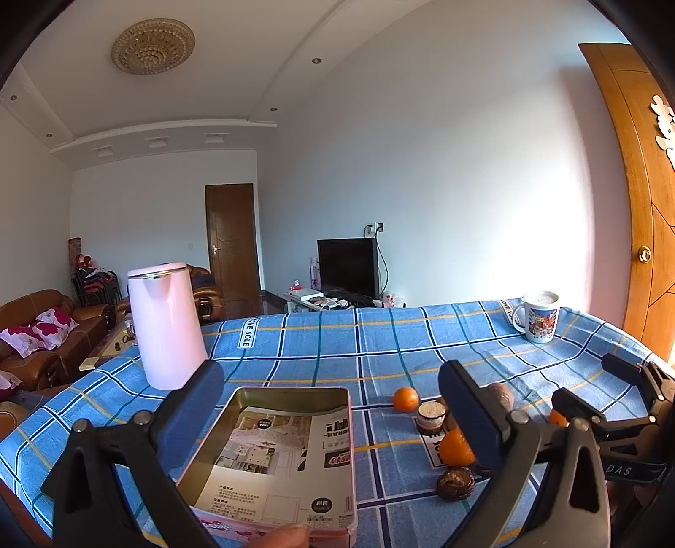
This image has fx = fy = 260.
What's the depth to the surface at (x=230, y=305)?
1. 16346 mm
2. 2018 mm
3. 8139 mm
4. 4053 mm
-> 4.
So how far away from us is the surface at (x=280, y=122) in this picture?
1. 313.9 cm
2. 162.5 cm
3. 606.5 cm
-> 1.
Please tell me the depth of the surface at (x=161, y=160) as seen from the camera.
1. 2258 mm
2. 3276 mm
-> 2.
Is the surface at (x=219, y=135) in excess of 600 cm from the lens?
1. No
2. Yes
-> 1.
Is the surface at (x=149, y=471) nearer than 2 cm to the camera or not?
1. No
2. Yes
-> 1.
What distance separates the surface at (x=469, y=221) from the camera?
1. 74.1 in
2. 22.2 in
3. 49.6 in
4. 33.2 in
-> 3.
